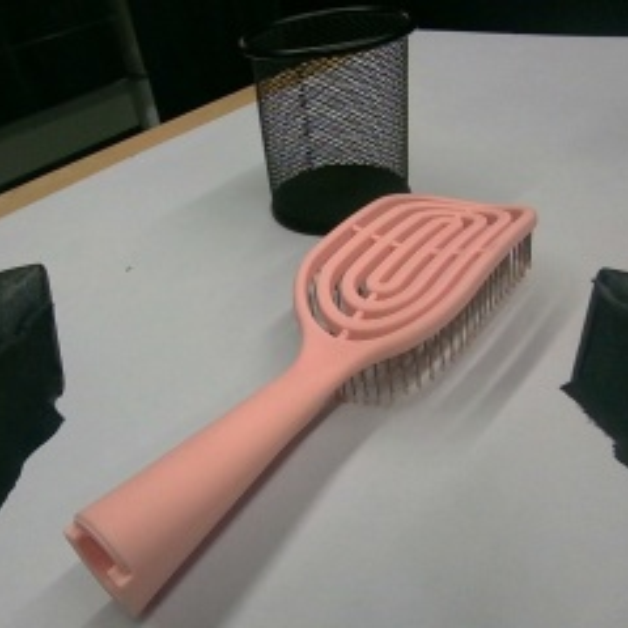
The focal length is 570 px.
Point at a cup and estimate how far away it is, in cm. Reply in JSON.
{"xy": [333, 119], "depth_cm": 28.9}
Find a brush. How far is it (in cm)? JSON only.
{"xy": [351, 354], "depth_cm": 19.7}
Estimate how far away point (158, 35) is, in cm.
178.5
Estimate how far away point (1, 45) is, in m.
1.61
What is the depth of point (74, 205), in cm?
40.5
